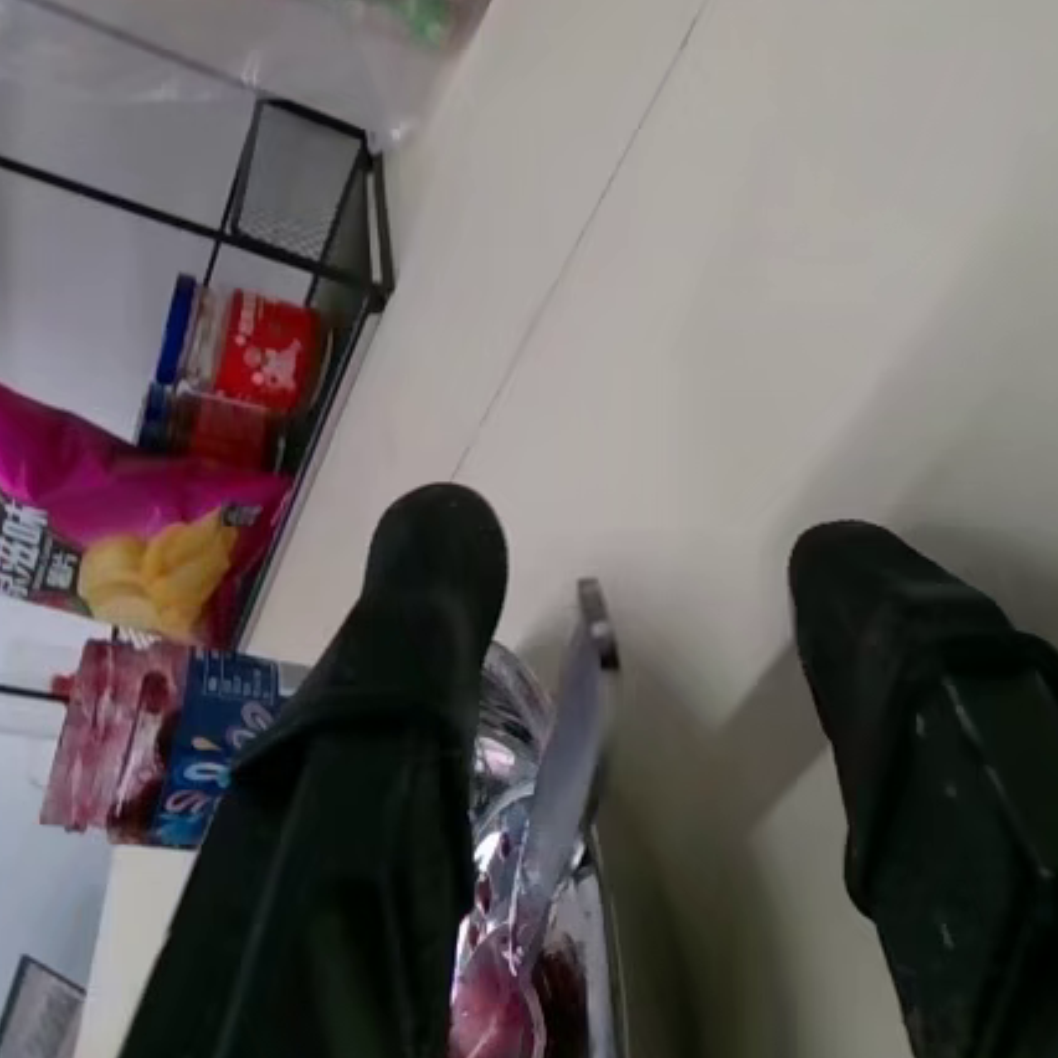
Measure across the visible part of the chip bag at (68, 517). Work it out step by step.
Real size ≈ 9.6 cm
Endpoints: (38, 601), (100, 430)
Size in the image = √((100 − 38)² + (601 − 430)²) = 182 px
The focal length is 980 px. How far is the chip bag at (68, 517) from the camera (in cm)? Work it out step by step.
Depth = focal length × real size / size in the image = 980 × 9.6 / 182 = 51.7 cm
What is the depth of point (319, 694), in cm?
7.0
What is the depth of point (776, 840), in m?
0.11
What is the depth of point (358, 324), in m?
0.44
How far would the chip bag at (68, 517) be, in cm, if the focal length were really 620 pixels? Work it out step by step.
Depth = focal length × real size / size in the image = 620 × 9.6 / 182 = 32.7 cm
